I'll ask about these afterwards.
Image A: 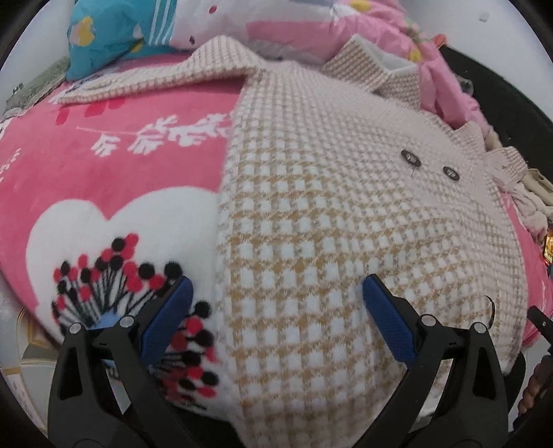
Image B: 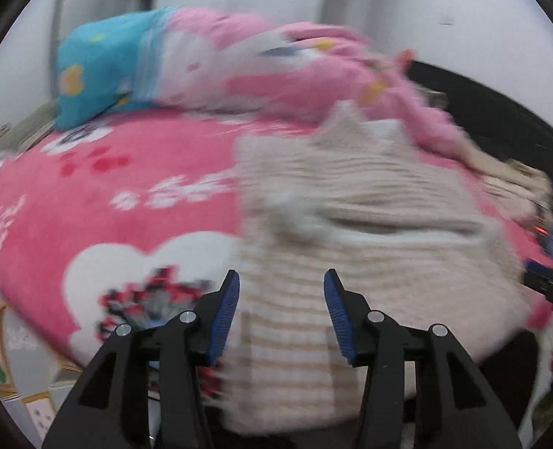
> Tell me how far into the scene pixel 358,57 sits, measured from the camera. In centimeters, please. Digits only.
47.9
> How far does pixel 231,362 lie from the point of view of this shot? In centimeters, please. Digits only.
13.2
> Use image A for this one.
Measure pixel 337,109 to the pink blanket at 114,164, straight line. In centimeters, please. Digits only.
24.6
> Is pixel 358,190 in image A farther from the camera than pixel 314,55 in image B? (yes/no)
no
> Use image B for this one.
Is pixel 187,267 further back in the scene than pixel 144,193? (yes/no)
no
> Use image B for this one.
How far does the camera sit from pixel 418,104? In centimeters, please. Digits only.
49.6
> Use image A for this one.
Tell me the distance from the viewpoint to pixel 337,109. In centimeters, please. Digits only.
22.6
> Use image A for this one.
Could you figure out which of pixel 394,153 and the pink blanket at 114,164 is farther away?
pixel 394,153
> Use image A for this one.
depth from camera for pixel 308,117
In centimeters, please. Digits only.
19.4
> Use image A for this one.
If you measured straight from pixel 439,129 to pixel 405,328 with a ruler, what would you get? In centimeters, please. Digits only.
48.4
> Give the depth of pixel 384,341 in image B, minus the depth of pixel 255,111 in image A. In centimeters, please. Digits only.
-12.2
